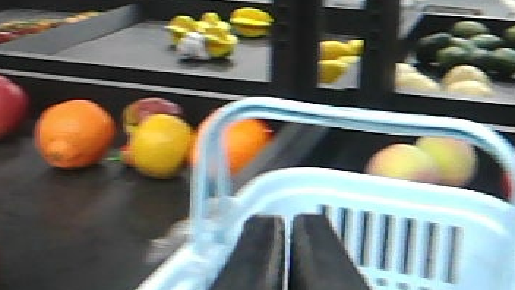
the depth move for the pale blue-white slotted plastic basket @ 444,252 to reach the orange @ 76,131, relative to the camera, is farther
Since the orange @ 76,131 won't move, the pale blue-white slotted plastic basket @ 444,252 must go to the left in the image to meet it.
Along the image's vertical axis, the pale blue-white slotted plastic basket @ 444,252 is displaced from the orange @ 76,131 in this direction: down.
